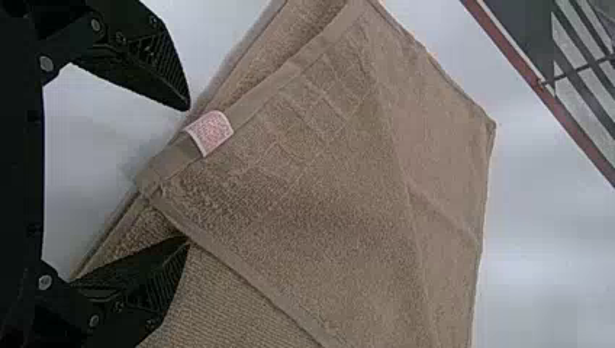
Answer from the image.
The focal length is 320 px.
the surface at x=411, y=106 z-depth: 35 centimeters
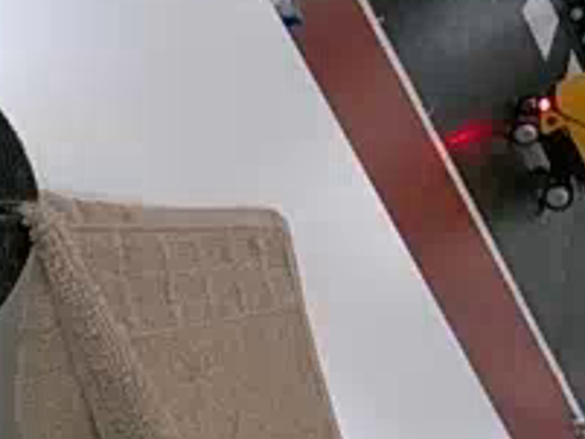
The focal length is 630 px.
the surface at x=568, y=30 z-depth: 814 centimeters
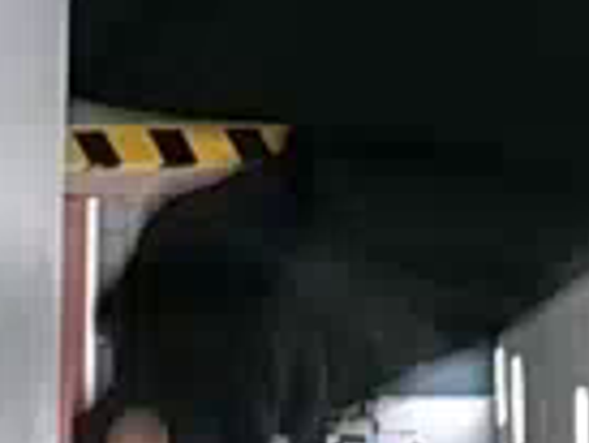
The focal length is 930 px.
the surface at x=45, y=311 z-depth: 58 centimeters
